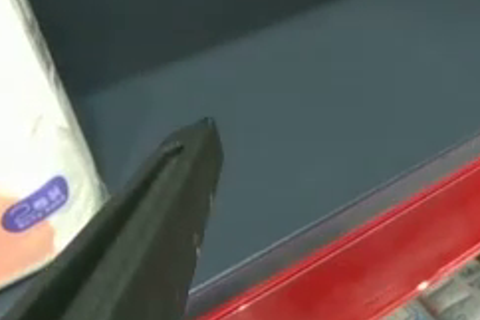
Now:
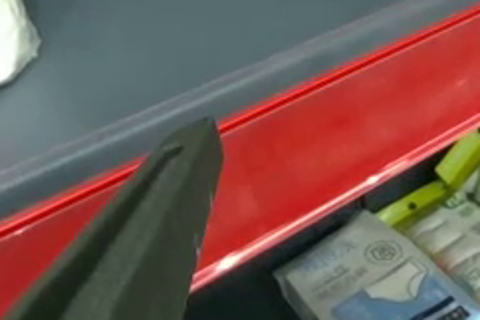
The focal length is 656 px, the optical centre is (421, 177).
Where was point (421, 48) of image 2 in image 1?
[422, 207]
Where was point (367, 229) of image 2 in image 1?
hidden
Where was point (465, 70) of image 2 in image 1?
[457, 220]
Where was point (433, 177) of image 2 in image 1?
hidden
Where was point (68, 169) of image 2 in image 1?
out of view
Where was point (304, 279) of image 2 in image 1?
out of view
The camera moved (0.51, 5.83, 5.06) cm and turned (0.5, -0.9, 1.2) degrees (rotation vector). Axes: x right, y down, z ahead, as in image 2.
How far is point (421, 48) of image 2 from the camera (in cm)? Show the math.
In image 1: (422, 207)
Lens distortion: small
Without the rotation = (422, 207) rotated by (-0.5, 0.9, -1.2) degrees = (433, 213)
Shift in y = 213 - 48 = 165 px
Pixels from centre = 213 - 177 = 36 px
Depth = (focal length × move down - pixels from centre × move ahead) / shift = (656 × 5.83 - 36 × 5.06) / 165 = (3824.48 - 182.16) / 165 = 3642.32 / 165 = 22.1 cm
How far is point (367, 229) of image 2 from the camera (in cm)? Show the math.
In image 1: hidden, so can't triangulate
Depth ≈ 67.3 cm
